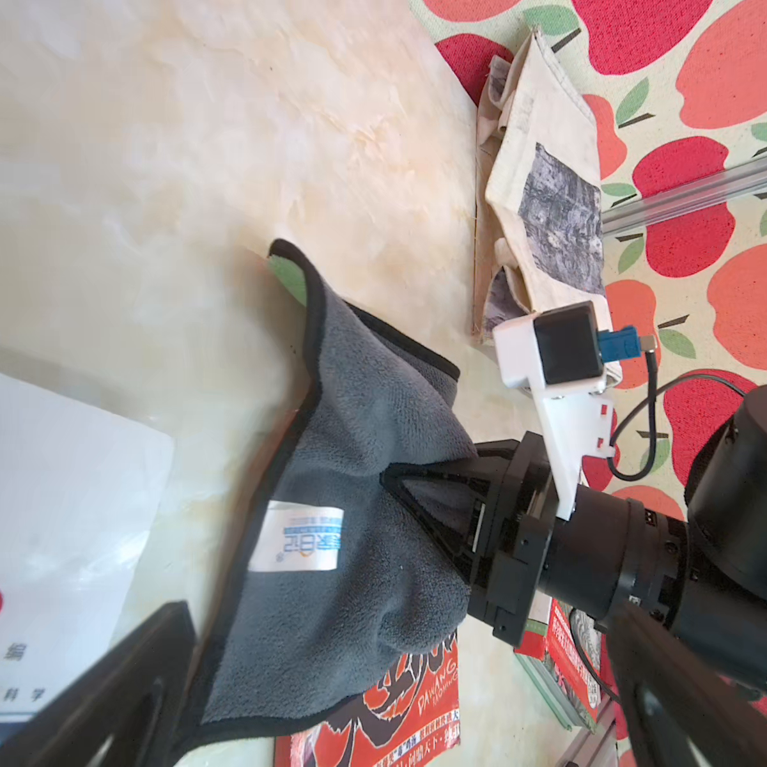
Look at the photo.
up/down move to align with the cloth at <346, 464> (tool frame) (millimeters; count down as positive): 58
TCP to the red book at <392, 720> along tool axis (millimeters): 84
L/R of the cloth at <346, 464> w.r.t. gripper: left
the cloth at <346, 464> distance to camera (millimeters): 235
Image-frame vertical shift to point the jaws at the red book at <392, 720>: down
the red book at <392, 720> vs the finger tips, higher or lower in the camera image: lower
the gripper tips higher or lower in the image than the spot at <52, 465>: lower
